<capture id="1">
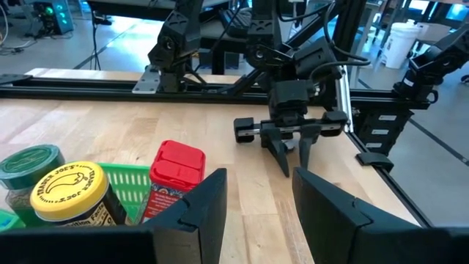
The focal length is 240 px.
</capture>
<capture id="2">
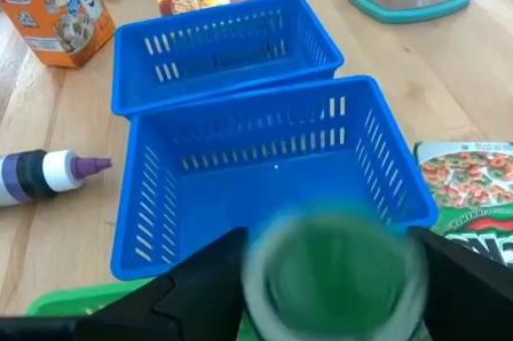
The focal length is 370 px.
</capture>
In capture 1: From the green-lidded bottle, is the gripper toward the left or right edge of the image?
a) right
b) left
a
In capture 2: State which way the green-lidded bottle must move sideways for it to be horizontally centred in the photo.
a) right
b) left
b
